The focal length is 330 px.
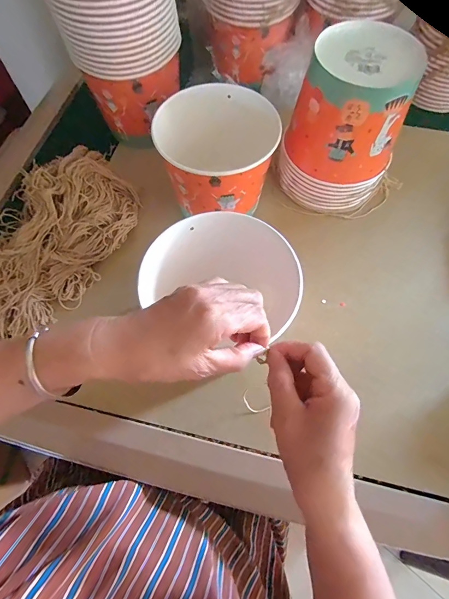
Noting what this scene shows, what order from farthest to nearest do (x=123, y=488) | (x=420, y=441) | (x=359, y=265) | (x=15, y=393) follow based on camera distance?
(x=359, y=265)
(x=420, y=441)
(x=123, y=488)
(x=15, y=393)

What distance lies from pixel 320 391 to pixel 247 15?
1.950 feet

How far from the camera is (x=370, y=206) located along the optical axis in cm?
53.8

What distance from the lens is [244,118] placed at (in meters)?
0.476

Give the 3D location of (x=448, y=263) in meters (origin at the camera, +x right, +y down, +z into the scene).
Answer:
(0.333, -0.053, 0.494)

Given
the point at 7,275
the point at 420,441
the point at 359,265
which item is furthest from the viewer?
the point at 359,265

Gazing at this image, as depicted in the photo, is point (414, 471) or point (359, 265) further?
point (359, 265)

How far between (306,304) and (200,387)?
188 millimetres

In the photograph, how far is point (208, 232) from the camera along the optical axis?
38.2cm

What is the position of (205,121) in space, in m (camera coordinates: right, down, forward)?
(-0.026, -0.247, 0.461)

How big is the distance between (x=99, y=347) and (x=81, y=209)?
12.87 inches

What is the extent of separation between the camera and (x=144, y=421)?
408 mm

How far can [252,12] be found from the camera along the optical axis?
52.8cm

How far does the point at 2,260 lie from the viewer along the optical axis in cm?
45.1

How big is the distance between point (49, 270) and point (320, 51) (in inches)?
17.61

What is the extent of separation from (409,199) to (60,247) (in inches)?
21.50

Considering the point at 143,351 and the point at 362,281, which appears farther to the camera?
the point at 362,281

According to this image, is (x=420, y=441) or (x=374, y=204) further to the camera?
(x=374, y=204)

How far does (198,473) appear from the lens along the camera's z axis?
1.253 ft

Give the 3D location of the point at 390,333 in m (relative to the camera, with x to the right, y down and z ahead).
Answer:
(0.229, 0.047, 0.460)

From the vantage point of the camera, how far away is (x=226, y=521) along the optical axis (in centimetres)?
48.1

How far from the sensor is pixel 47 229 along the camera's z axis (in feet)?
1.529

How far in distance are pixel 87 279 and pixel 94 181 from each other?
0.150 metres
